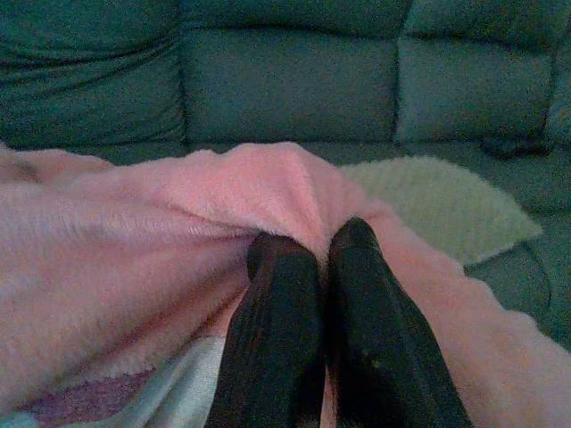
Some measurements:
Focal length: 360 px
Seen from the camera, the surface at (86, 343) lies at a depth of 0.078 m.
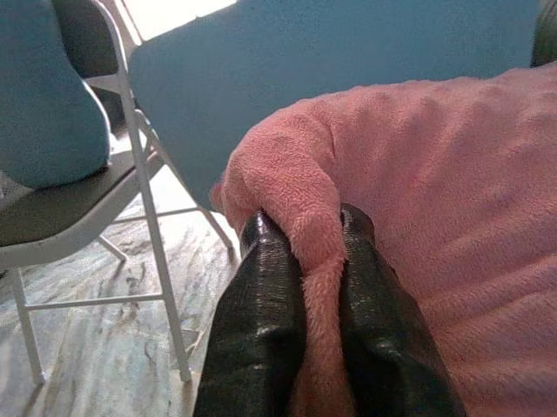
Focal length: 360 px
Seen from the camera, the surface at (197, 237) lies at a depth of 1.130 m.
